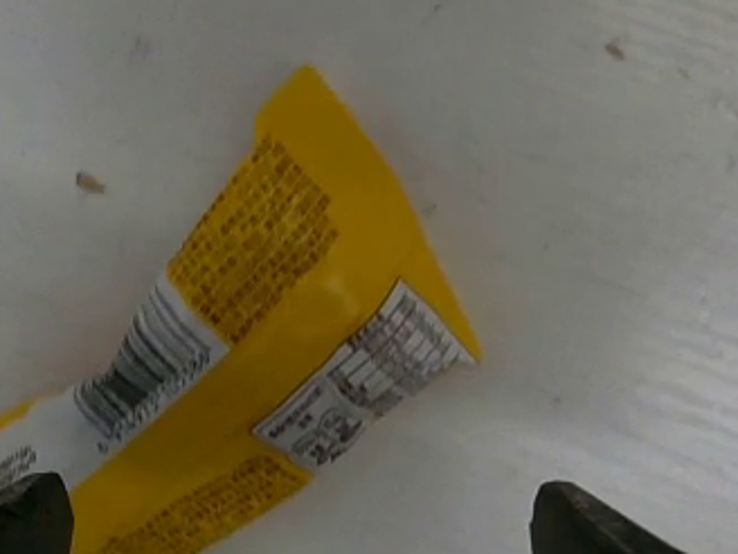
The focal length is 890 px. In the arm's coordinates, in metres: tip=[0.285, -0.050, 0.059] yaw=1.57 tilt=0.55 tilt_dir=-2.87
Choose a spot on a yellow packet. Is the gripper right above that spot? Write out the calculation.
Yellow packet: pixel (302, 311)
Going straight down, the gripper lands at: (319, 446)
Gap right in the image ≈ -0.002 m
Gap up in the image ≈ 0.028 m
Image right, in the arm's axes = (cos(yaw), sin(yaw)) = (cos(1.57), sin(1.57)) = (0.001, 1.000)
Image up, in the arm's axes = (-sin(yaw), cos(yaw)) = (-1.000, 0.001)
Move = gap right * image right + gap up * image up = -0.002 * (0.001, 1.000) + 0.028 * (-1.000, 0.001) = (-0.028, -0.002) m
Target = tip + move = (0.285, -0.050) + (-0.028, -0.002) = (0.257, -0.052) m
Length of the move = sqrt((-0.028)^2 + (-0.002)^2) = 0.028 m
Lined up (within 0.02 m)? 0.028 >= 0.02, so no
